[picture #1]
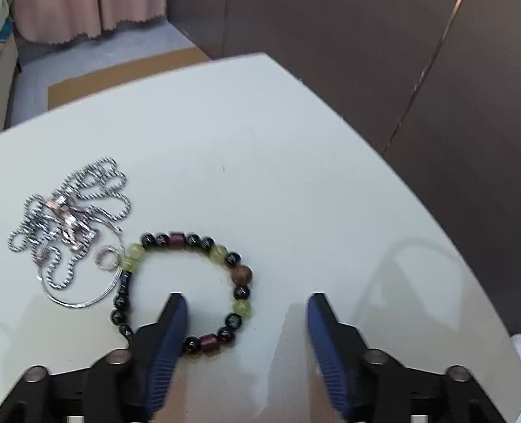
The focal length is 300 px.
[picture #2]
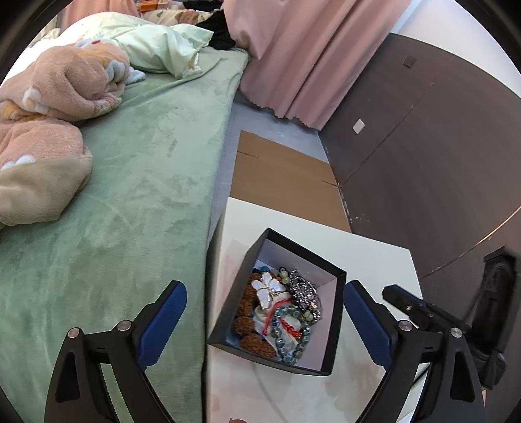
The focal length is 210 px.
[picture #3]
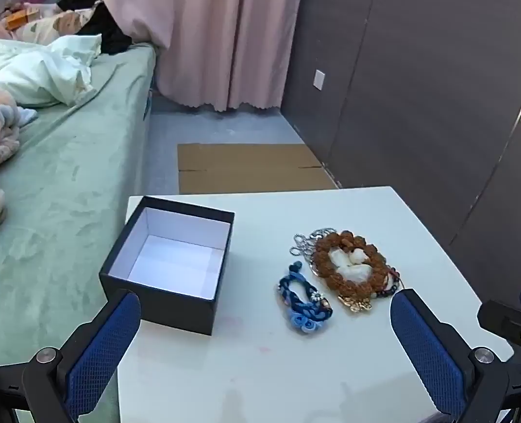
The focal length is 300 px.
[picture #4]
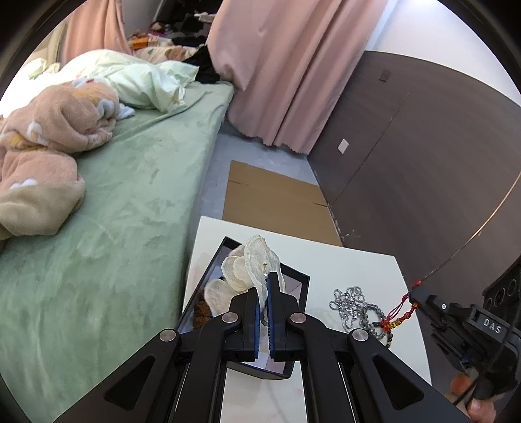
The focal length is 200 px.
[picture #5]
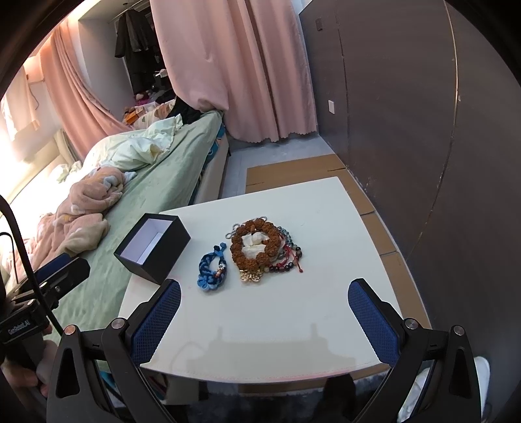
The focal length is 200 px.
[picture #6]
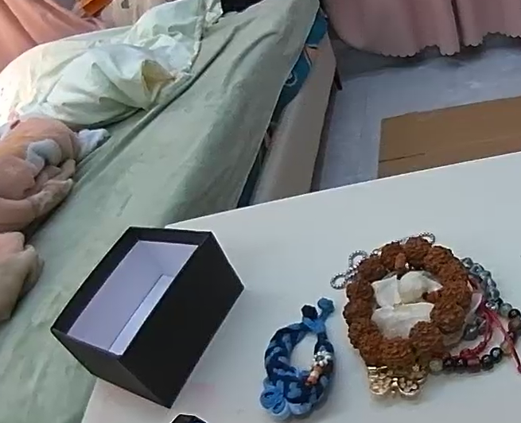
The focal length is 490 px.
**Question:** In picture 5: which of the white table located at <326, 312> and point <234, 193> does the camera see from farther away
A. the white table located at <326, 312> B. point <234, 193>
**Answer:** B

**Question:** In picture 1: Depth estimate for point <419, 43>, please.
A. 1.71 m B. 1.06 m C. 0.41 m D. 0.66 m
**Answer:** C

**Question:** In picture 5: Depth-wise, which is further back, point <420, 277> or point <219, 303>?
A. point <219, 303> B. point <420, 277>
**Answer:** B

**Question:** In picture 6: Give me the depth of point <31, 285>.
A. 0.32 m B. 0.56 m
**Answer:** B

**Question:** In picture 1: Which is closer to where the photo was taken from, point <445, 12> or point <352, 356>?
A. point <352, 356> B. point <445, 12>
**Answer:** A

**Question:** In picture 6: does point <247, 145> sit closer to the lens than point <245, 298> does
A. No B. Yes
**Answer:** A

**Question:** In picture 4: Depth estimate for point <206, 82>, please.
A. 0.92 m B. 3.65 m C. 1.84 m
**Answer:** A

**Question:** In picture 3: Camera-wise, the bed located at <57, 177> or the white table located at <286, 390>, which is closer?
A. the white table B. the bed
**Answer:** A

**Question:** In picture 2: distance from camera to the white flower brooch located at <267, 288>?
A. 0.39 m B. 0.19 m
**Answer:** B

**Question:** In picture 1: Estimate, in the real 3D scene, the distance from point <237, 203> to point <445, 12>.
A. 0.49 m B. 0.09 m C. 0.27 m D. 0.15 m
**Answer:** A

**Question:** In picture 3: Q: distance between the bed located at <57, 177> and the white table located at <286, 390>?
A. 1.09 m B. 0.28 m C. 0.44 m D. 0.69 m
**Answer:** C

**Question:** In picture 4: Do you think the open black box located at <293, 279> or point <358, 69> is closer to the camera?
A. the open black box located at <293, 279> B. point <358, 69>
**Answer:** A

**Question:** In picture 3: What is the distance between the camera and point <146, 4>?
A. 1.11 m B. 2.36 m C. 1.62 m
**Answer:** A

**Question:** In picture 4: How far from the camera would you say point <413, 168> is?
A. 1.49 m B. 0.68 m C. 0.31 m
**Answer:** B

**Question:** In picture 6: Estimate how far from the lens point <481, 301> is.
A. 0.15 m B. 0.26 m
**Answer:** B

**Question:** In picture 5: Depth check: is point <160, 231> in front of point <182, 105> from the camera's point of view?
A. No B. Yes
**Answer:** B

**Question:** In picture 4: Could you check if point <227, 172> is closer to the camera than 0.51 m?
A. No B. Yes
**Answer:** A

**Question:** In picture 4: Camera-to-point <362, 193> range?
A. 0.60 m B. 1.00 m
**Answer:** B

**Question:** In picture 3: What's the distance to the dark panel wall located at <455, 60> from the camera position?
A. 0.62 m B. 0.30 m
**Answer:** A

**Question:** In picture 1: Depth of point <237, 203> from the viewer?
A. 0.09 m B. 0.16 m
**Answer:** B

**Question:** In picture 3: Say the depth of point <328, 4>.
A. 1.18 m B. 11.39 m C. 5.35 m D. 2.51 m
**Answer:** A

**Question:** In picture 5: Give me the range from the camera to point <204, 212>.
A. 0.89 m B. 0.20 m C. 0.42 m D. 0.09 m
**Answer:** C

